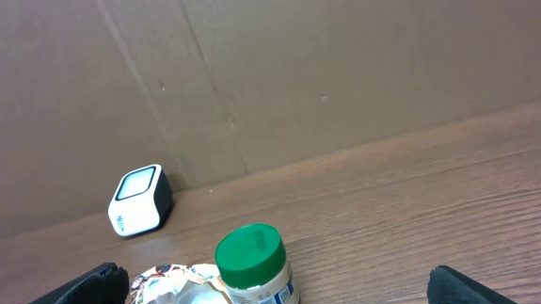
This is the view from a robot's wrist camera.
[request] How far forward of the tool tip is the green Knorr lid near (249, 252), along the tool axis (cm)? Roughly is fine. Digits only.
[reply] 15
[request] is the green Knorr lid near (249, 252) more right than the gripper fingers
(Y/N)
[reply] N
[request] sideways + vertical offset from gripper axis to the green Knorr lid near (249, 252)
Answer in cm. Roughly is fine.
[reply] left: 3, down: 12
